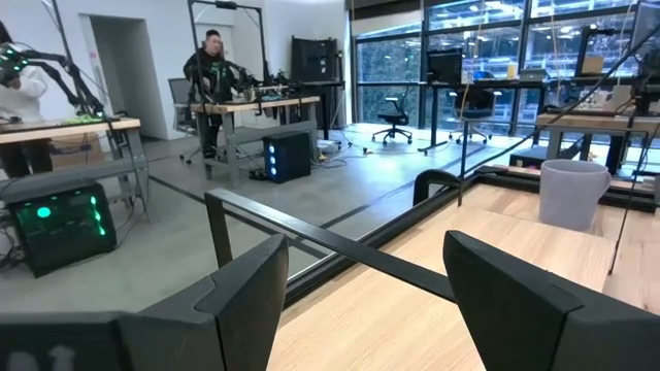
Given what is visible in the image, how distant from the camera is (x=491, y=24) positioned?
3727 millimetres

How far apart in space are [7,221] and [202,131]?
1698mm

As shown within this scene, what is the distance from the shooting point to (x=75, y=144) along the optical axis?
2.911 m

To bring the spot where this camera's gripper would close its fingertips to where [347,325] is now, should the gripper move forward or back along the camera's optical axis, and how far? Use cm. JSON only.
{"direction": "forward", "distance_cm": 17.2}

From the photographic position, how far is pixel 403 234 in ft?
1.679

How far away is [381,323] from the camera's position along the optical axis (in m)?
0.280

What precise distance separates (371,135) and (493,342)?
190.97 inches

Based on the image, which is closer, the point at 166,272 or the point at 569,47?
the point at 166,272

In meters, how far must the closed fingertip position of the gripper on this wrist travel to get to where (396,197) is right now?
2.783

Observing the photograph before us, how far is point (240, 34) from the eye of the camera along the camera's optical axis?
4.353 meters

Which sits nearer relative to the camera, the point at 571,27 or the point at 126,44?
the point at 571,27

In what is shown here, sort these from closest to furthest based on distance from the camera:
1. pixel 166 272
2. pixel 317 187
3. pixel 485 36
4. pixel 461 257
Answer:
pixel 461 257
pixel 166 272
pixel 317 187
pixel 485 36

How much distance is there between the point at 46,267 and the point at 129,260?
0.472m

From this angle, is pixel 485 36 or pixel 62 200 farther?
pixel 485 36

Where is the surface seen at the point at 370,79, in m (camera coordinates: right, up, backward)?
(0.537, 1.577, -4.828)

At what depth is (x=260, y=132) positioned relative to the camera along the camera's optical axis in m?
3.325

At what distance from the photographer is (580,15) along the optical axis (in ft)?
10.659

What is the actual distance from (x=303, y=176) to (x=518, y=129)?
246.1 centimetres

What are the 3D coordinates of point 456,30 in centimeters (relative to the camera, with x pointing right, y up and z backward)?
(146.7, 189.5, -396.8)

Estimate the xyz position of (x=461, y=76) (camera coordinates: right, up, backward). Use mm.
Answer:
(1298, 1138, -3377)

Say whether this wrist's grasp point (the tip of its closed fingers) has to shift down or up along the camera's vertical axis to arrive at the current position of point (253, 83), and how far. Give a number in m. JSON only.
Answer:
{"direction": "up", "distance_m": 1.035}

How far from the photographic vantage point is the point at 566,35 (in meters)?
3.344

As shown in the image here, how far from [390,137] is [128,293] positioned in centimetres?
373.5

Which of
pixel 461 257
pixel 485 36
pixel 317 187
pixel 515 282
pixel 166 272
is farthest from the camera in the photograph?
pixel 485 36

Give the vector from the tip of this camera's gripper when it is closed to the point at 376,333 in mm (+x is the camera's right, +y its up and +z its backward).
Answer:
(25, -98, -160)

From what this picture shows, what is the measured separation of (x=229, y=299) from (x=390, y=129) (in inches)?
183.63

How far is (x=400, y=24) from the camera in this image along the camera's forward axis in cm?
437.6
